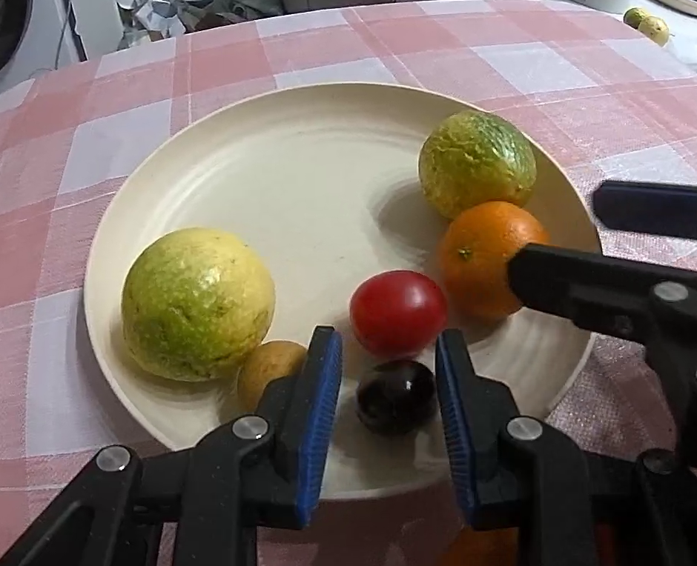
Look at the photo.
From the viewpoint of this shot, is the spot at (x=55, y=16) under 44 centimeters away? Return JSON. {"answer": false}
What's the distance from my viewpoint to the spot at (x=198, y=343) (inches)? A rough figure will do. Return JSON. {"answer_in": 5}
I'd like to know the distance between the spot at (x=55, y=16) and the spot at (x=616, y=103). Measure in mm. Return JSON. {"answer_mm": 1299}
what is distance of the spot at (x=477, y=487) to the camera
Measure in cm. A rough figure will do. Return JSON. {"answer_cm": 7}
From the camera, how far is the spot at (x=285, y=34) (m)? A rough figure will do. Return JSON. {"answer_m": 0.32}
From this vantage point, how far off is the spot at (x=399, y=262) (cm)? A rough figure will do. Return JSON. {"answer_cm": 18}
